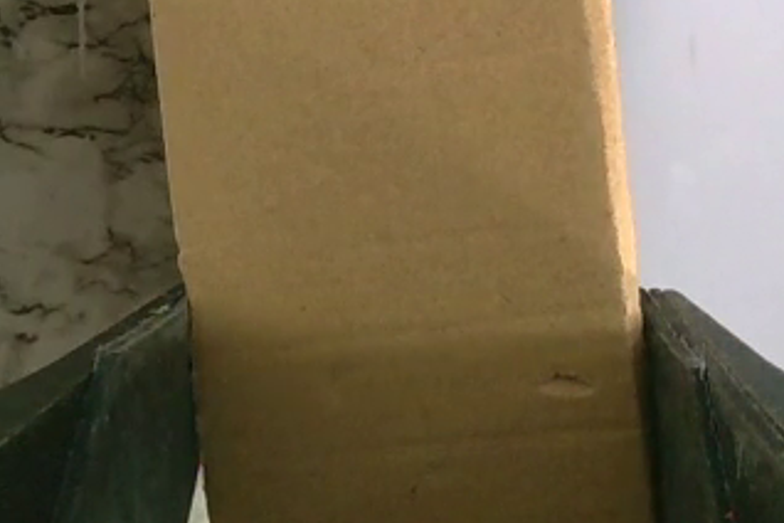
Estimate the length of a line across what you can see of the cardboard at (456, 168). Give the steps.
Physical size ≈ 6.0 cm
Endpoints: (174, 197), (620, 152)
Size in pixels = √((620 − 174)² + (197 − 152)²) = 448 px
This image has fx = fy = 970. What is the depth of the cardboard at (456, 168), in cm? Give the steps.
Distance = focal length × physical size / size in pixels = 970 × 6.0 / 448 = 13.0 cm
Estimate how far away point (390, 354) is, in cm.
12.8
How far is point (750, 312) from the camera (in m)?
0.753
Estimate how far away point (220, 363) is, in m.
0.131
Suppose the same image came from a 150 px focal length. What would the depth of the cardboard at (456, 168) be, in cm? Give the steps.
Distance = focal length × physical size / size in pixels = 150 × 6.0 / 448 = 2.0 cm
